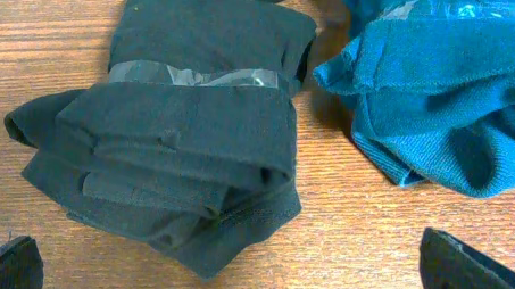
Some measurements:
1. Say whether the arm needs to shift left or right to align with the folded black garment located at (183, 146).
Left
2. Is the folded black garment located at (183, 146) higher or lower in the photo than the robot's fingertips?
Higher
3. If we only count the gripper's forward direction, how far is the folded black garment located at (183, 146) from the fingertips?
2.7 in
